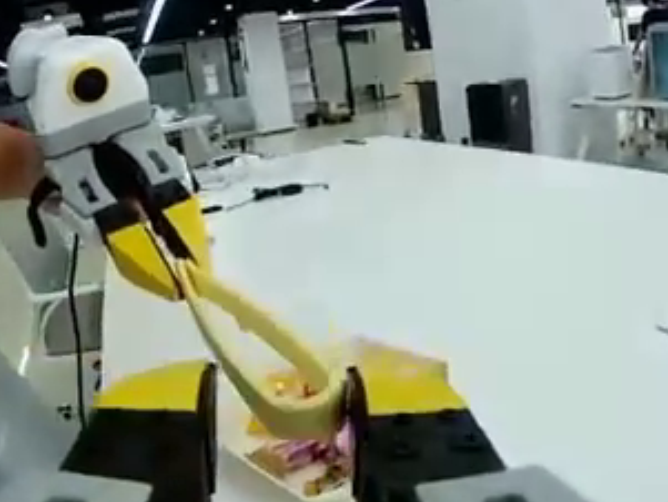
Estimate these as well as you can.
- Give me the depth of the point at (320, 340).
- The camera is 57.2 centimeters from the point at (320, 340).
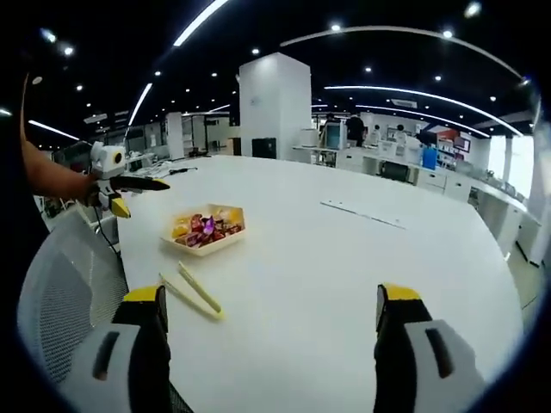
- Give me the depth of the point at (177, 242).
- The camera is 34.2 centimeters from the point at (177, 242).
